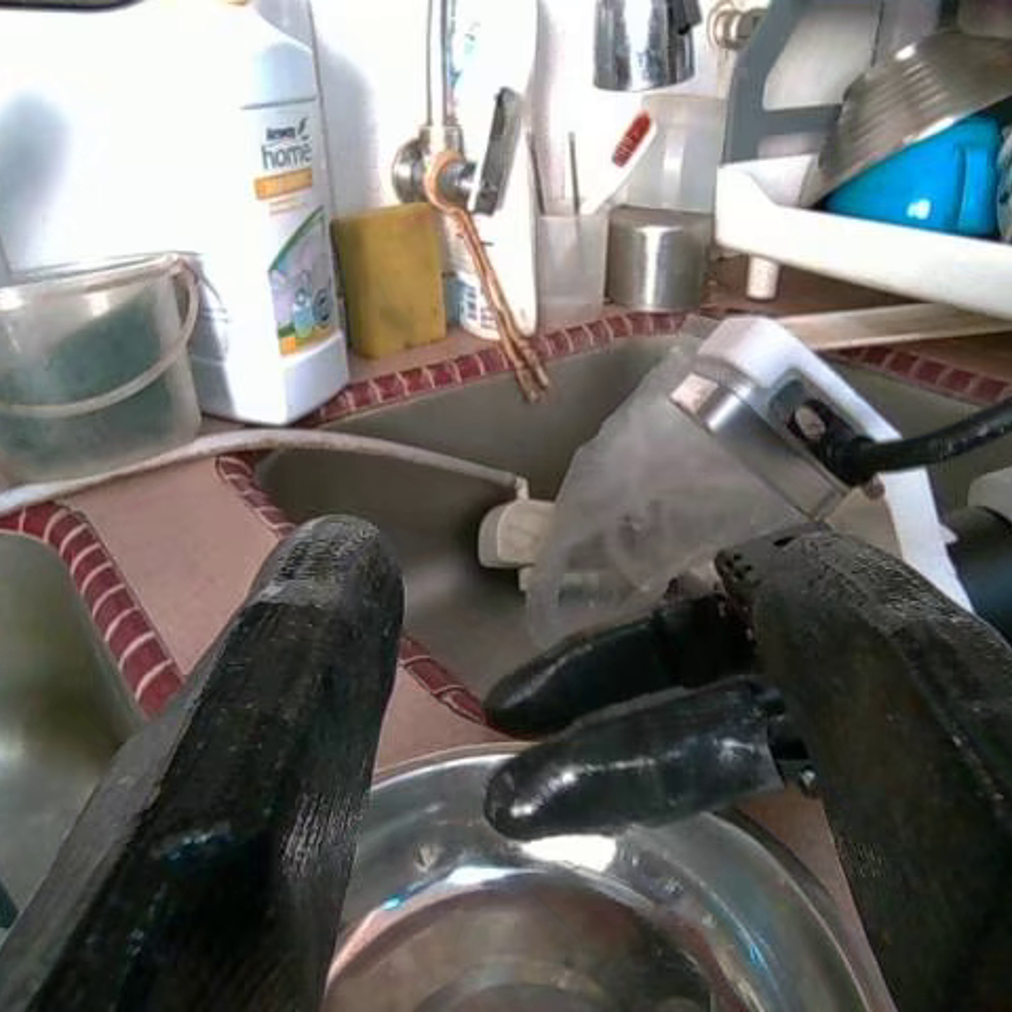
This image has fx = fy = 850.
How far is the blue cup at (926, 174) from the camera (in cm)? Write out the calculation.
True size: about 9.2 cm
Edge pixels: (861, 173), (998, 176)
Size in the image = sqrt((998 - 861)^2 + (176 - 173)^2) = 137 px
Depth = focal length * true size / size in the image = 850 * 9.2 / 137 = 57.1 cm
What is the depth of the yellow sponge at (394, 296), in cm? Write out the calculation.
True size: about 8.9 cm
Edge pixels: (382, 210), (402, 348)
Size in the image = sqrt((402 - 382)^2 + (348 - 210)^2) = 139 px
Depth = focal length * true size / size in the image = 850 * 8.9 / 139 = 54.4 cm
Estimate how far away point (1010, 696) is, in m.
0.07
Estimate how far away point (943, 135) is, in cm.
59.0
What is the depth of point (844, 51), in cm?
68.5
